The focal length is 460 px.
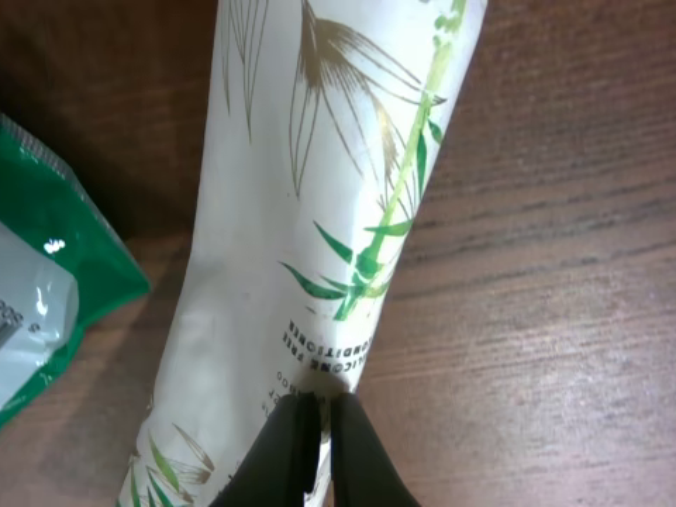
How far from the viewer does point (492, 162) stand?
0.406 feet

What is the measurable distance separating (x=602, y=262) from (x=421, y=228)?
2.07 inches

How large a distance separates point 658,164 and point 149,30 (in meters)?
0.14

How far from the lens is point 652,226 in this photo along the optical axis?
0.428 feet

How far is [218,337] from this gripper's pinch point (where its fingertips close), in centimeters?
2.9

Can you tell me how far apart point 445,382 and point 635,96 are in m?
0.09

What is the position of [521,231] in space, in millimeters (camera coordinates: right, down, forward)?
(51, -6, 130)

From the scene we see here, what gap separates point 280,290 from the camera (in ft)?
0.30

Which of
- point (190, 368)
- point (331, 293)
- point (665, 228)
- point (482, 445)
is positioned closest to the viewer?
point (331, 293)

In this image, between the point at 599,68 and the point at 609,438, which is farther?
the point at 609,438

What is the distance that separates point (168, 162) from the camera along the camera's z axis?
0.396ft

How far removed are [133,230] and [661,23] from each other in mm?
145

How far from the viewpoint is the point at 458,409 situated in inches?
5.84

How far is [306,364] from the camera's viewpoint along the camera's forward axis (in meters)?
0.09

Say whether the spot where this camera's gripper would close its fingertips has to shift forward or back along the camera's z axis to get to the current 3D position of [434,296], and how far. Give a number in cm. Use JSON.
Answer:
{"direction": "forward", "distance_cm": 4.1}

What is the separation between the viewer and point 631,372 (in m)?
0.14

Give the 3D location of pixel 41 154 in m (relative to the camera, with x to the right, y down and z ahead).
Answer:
(-0.075, -0.025, 0.110)

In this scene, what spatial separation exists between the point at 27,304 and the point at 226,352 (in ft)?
0.19

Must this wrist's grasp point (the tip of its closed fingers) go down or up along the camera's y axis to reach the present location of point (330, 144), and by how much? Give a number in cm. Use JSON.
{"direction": "up", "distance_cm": 5.4}

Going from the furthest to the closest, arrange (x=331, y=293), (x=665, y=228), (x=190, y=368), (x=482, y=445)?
(x=482, y=445)
(x=665, y=228)
(x=190, y=368)
(x=331, y=293)

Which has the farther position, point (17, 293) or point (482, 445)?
point (482, 445)

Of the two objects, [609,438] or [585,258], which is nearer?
[585,258]

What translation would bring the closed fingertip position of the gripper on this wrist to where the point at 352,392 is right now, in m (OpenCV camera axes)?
(0.009, -0.006, 0.000)

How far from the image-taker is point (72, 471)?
0.15 metres

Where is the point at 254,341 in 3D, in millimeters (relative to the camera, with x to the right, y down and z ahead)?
(-19, 19, 100)

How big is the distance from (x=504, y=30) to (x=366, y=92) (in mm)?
58

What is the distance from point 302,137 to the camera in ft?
0.27
